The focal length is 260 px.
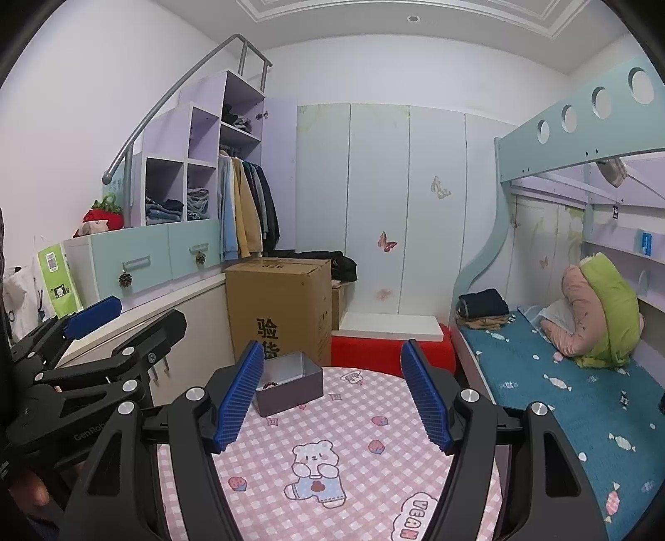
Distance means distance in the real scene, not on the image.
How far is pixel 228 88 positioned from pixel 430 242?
169.6 cm

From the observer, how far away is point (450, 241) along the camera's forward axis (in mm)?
1592

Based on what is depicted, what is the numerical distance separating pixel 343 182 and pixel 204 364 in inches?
54.03

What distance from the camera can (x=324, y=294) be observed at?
1246 millimetres

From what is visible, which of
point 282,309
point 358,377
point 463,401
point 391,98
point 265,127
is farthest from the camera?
point 265,127

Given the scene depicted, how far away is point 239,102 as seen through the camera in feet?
4.787

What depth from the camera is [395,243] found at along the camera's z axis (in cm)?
167.3

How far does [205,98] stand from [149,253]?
98.5cm

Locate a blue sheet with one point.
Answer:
[561, 395]

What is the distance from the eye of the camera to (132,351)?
89 millimetres

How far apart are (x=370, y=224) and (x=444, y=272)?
0.608 m

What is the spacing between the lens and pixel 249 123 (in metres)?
1.479

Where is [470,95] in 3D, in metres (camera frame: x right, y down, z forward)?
(0.983, -1.318, 1.306)

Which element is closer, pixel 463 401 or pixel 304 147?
pixel 463 401

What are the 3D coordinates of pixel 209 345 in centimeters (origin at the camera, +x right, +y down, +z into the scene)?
(-57.8, 30.8, 106.7)

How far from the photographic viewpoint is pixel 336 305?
150.0 centimetres

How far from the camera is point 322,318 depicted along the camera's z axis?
1223 millimetres

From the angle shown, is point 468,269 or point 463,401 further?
point 468,269
